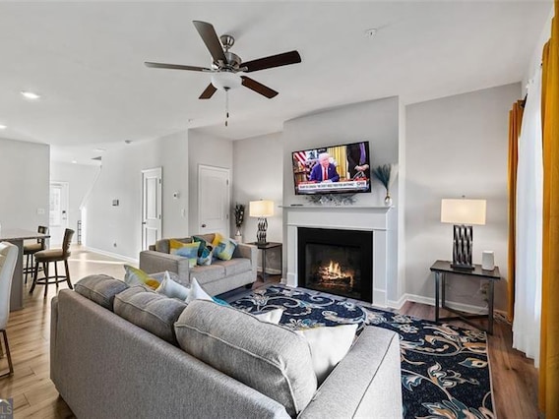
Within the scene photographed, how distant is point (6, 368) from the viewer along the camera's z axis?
6.91ft

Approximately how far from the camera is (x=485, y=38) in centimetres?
244

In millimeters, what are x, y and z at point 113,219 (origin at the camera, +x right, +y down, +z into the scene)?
(-4187, 263, 6845)

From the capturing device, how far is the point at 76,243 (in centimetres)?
893

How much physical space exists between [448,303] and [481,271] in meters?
0.83

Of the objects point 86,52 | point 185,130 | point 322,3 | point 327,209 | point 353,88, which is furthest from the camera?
point 185,130

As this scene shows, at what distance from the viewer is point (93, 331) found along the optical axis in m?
1.40

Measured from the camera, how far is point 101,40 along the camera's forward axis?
2.29m

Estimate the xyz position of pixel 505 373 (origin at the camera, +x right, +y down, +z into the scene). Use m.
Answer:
(1.77, 1.29, 2.29)

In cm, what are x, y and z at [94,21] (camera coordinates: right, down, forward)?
(-140, -142, 205)

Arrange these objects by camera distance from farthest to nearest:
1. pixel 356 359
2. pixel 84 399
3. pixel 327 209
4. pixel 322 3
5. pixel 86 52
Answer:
1. pixel 327 209
2. pixel 86 52
3. pixel 322 3
4. pixel 84 399
5. pixel 356 359

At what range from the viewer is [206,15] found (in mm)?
2012

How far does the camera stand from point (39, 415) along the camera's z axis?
1.67m

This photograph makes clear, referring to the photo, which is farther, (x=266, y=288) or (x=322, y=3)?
(x=266, y=288)

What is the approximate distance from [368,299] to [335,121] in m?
2.58

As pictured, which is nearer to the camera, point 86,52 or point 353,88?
point 86,52

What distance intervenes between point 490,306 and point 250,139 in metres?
4.62

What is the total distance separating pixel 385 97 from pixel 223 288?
332 cm

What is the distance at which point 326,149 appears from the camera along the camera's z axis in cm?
414

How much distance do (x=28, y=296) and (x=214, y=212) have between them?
10.2ft

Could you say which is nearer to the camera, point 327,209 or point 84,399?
point 84,399

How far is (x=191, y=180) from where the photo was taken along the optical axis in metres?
5.16

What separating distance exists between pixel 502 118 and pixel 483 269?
1784 mm
